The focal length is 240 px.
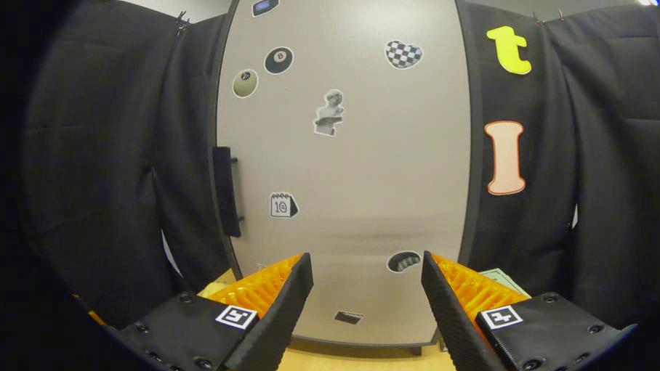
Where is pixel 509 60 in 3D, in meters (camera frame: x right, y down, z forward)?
(0.774, -0.616, 0.643)

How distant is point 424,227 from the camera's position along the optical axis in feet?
0.942

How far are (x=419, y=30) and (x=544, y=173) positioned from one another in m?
0.896

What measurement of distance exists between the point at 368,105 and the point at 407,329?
454mm

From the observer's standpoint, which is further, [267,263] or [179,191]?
[179,191]

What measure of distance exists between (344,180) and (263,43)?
259 mm

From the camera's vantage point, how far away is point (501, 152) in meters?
0.766

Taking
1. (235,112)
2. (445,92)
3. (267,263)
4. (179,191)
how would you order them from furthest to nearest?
(179,191) → (267,263) → (235,112) → (445,92)

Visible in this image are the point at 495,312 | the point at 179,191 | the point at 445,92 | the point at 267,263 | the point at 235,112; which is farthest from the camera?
the point at 179,191

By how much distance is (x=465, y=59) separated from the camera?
0.709 feet

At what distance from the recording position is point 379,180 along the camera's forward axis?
0.933ft

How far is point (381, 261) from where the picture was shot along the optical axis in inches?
12.41

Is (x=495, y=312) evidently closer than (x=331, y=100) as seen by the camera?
Yes

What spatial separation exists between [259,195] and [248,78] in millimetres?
196

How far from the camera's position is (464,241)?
0.278 metres

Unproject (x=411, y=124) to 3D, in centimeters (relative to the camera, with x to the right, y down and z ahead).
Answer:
(9.7, -8.3, 25.7)

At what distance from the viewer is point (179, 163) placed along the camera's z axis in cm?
87.8

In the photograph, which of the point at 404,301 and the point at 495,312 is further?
the point at 404,301

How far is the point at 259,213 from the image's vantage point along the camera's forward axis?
339 mm

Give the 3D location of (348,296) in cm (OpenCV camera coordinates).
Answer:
(2.3, 21.3, 34.9)

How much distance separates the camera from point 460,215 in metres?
0.271

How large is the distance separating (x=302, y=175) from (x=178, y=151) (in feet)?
2.880

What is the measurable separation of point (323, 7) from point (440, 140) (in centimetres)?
27.5
